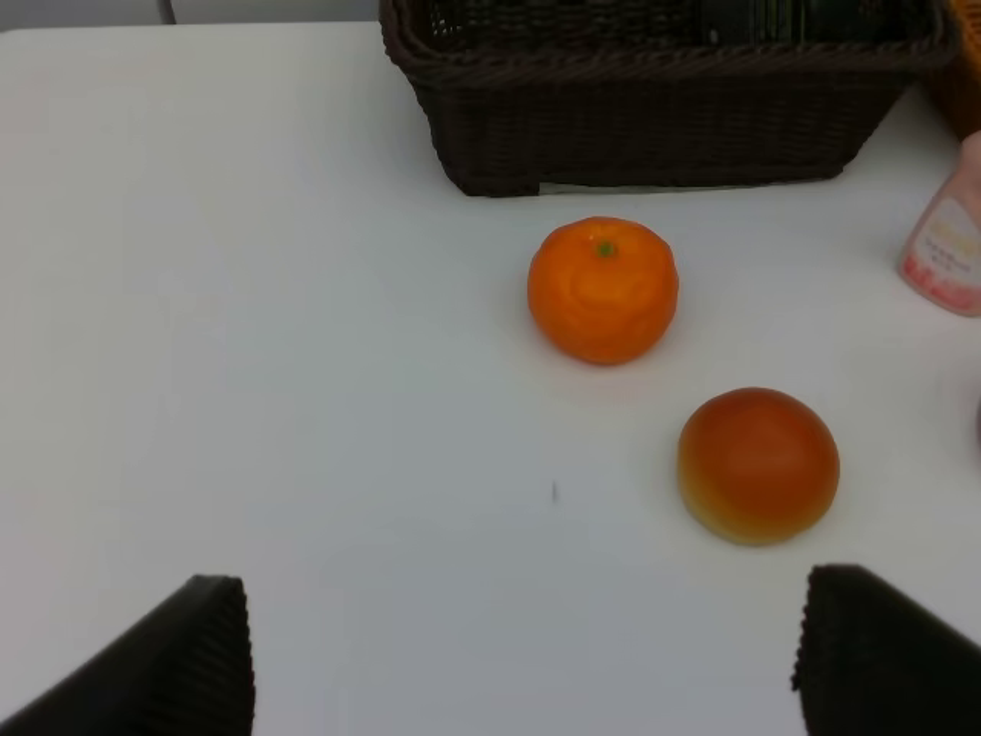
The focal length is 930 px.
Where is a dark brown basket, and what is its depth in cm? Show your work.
Position in the image: (658, 137)
Edges: (417, 98), (897, 98)
Size in the image = 897 - 417 = 480 px
True size ≈ 23.2 cm
Depth = focal length · true size / size in the image = 930 · 23.2 / 480 = 45.0 cm
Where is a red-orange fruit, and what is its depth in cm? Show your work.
Position in the image: (761, 465)
Edges: (678, 466), (839, 466)
Size in the image = 839 - 678 = 161 px
True size ≈ 6.1 cm
Depth = focal length · true size / size in the image = 930 · 6.1 / 161 = 35.2 cm
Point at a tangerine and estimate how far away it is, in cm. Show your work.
Position in the image: (604, 287)
Edges: (528, 292), (678, 292)
Size in the image = 678 - 528 = 150 px
True size ≈ 6.8 cm
Depth = focal length · true size / size in the image = 930 · 6.8 / 150 = 42.2 cm
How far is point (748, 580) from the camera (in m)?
0.372
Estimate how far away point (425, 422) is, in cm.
41.4
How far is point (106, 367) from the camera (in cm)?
42.8
